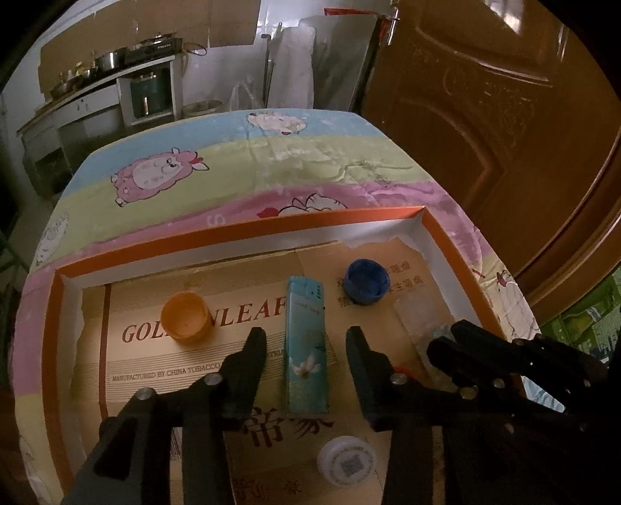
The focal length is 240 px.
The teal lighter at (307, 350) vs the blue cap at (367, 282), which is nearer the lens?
the teal lighter

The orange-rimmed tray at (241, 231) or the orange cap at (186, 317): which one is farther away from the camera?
the orange-rimmed tray

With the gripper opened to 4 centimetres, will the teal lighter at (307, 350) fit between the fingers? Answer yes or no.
yes

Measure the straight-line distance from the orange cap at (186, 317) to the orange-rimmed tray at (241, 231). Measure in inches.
about 2.4 inches

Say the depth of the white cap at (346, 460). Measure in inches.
about 3.5 inches

